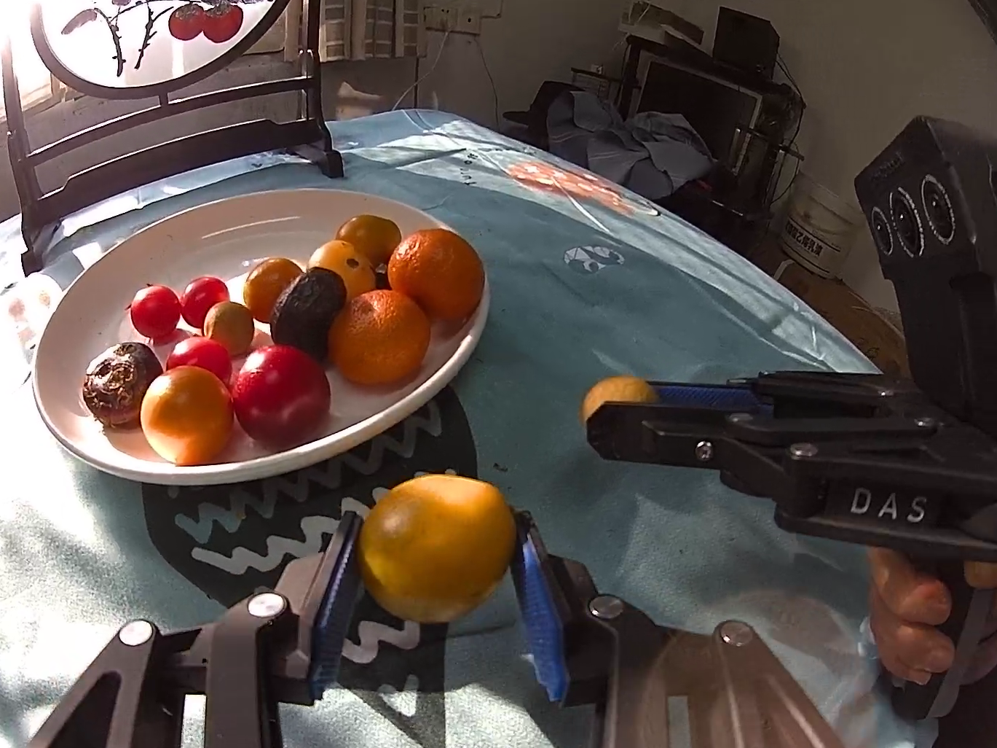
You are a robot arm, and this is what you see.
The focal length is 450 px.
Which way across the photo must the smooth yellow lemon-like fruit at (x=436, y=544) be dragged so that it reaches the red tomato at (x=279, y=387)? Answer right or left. left
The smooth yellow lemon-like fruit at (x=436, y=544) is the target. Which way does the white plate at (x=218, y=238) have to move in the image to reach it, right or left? right
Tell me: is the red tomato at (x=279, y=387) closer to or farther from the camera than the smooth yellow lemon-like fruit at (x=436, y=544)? farther
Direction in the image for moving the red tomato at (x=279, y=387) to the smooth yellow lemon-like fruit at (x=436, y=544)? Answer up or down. down
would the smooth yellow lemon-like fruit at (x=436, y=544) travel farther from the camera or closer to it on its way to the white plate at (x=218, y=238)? farther
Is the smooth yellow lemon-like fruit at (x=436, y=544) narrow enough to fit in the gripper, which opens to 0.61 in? no
